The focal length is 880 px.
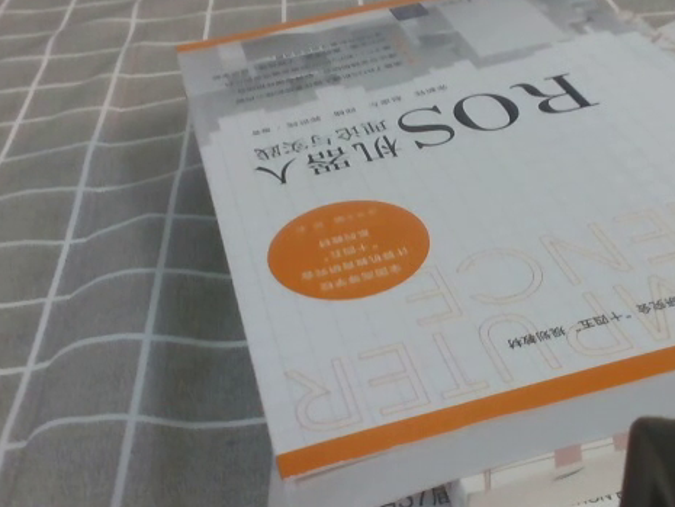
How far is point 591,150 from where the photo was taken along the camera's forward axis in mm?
313

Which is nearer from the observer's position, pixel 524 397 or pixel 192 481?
pixel 524 397

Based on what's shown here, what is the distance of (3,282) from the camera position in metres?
0.395

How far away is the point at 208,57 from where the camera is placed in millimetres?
427

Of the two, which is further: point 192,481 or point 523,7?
point 523,7

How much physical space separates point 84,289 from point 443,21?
0.203 metres

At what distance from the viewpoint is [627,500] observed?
0.115 m

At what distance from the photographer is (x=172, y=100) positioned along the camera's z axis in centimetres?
51.5

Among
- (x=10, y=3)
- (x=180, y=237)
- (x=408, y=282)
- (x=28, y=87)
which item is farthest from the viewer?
(x=10, y=3)

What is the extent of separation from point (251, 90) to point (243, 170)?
6.6 cm

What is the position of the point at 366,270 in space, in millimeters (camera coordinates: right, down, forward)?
(9, 5, 277)

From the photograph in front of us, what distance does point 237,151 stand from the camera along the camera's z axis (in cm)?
35.2

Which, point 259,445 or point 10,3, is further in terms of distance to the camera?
point 10,3

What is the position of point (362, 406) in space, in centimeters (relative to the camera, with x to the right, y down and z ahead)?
(0.7, 4.0, 23.2)

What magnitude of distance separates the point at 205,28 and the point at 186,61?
0.181 meters

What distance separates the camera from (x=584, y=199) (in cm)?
29.0

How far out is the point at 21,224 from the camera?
0.432 metres

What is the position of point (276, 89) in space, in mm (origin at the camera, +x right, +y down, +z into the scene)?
(-26, -71, 389)

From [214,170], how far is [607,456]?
0.184 meters

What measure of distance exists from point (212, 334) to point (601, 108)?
0.171m

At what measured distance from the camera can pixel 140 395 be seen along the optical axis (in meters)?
0.318

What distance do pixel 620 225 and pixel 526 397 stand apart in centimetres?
7.9

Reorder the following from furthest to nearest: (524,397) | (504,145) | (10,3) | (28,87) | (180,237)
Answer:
(10,3) → (28,87) → (180,237) → (504,145) → (524,397)
